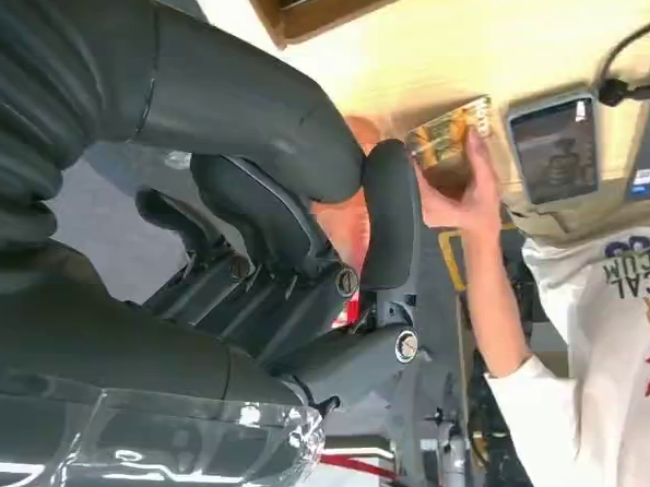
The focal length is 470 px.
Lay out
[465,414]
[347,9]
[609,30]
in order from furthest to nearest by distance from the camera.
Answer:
[465,414]
[609,30]
[347,9]

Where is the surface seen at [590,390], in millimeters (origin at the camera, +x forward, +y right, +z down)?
(688, 414, 230)

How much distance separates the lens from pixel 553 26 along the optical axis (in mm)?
349

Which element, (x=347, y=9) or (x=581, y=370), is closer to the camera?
(x=347, y=9)

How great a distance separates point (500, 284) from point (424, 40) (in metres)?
0.340

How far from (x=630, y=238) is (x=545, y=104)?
502 mm

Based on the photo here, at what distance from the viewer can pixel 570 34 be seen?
0.354 metres

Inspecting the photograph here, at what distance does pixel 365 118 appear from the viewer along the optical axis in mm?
452

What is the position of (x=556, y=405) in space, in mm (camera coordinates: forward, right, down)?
(673, 350, 246)

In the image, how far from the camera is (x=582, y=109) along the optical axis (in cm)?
39.9

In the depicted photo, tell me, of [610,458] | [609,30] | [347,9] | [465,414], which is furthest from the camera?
[465,414]

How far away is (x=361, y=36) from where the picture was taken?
0.377 meters

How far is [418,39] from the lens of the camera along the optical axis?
1.228 ft

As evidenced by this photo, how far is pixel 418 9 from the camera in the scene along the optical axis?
1.149 ft

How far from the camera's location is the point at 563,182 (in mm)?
490

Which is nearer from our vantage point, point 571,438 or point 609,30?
point 609,30

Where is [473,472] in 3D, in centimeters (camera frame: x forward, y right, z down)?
(166.3, 54.5, 84.2)

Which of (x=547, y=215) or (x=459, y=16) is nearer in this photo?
(x=459, y=16)

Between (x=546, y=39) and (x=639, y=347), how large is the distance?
552mm

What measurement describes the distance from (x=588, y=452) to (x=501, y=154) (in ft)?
1.609

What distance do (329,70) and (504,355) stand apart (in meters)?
0.469

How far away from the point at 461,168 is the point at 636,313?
1.453ft

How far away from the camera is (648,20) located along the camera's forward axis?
13.23 inches
